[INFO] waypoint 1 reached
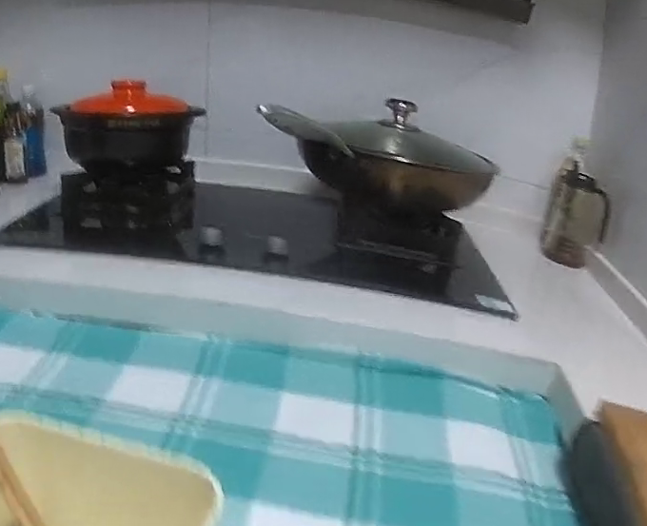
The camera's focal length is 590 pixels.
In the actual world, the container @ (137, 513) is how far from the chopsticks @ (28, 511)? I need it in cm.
6.7cm.
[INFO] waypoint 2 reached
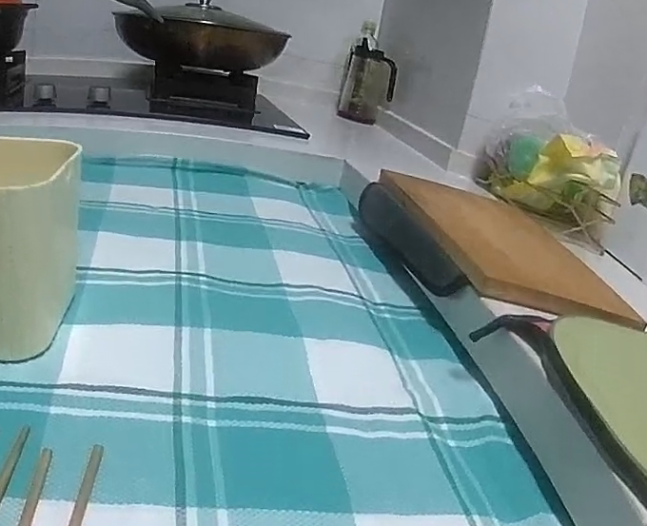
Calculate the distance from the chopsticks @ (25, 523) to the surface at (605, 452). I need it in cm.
33.3cm.
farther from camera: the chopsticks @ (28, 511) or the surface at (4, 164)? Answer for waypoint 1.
The surface at (4, 164).
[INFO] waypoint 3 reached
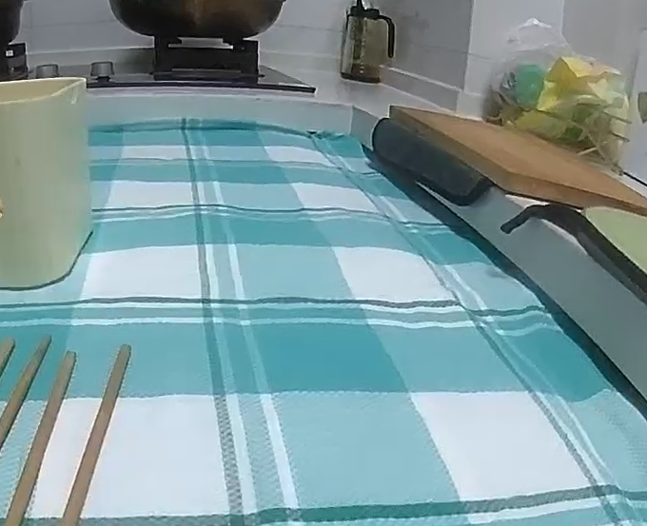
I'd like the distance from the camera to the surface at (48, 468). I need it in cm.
20.3cm.
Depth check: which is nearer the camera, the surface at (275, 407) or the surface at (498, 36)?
The surface at (275, 407).
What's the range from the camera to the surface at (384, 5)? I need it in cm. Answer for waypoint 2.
132.0cm.
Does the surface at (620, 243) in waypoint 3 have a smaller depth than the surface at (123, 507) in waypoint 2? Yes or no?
No.
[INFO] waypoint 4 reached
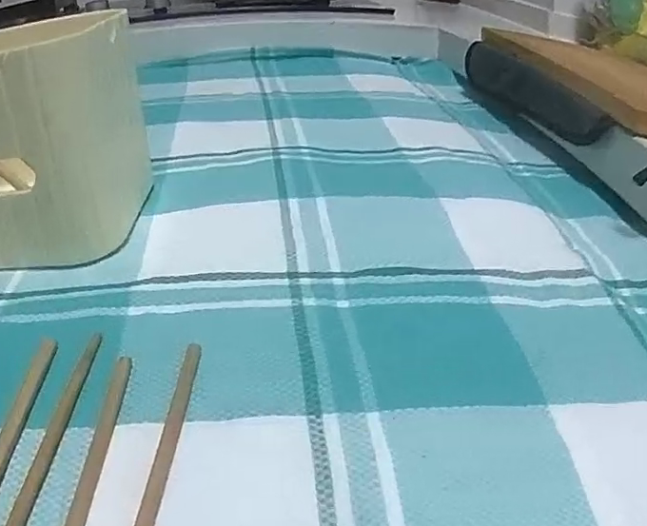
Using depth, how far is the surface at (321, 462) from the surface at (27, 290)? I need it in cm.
18.2cm.
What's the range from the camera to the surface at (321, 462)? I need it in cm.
19.0cm.
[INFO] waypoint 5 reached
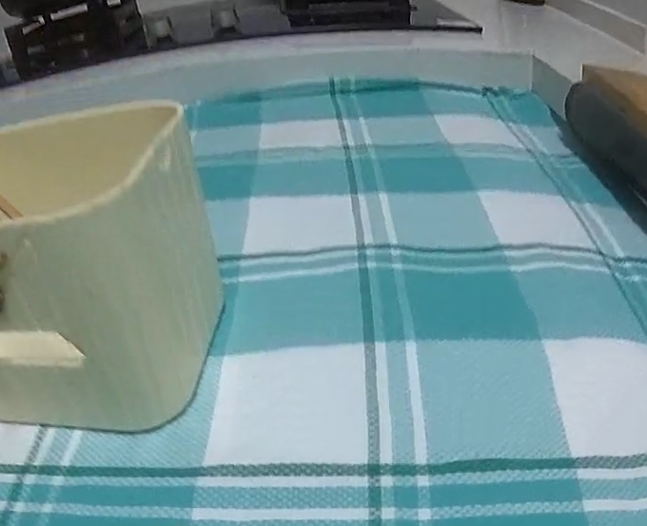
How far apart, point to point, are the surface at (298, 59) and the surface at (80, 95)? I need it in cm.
25.3cm.
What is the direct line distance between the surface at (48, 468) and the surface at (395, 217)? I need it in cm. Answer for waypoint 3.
41.5cm.
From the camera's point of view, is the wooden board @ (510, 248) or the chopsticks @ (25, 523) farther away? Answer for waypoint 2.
The wooden board.
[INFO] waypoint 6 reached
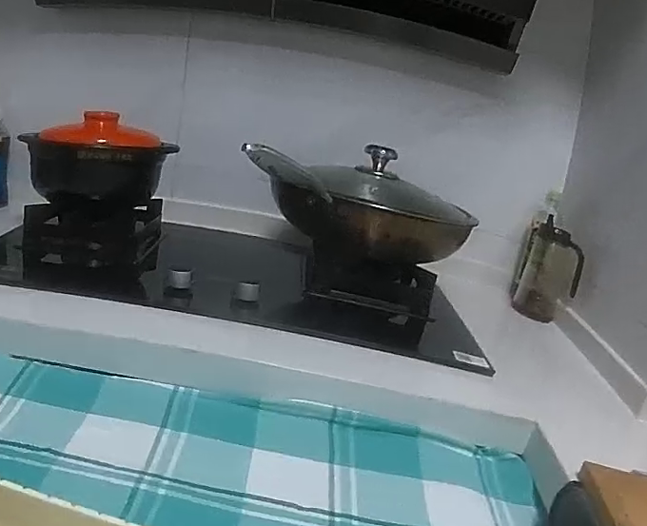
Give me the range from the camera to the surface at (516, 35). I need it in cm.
97.2cm.
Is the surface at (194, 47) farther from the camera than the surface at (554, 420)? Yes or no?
Yes.
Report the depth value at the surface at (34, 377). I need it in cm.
56.4cm.
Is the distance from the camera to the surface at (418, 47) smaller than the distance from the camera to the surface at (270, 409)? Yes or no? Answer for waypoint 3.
No.
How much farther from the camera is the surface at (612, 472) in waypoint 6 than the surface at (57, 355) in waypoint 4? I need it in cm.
28.9cm.
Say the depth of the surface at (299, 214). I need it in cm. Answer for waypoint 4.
34.4cm.
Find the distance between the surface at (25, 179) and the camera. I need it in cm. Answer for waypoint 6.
110.0cm.
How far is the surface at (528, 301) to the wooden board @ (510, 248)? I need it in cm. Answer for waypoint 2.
10.8cm.
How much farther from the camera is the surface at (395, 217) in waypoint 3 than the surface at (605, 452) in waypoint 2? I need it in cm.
23.7cm.
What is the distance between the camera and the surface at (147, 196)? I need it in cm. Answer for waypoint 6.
87.9cm.
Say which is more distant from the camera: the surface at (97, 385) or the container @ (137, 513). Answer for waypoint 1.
The surface at (97, 385).
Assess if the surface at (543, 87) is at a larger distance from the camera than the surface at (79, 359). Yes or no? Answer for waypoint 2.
Yes.
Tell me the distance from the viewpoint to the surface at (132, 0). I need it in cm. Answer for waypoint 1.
106.5cm.
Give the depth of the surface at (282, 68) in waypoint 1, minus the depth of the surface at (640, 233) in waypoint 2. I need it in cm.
31.3cm.
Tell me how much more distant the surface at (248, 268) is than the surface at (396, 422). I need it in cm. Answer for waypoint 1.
16.8cm.
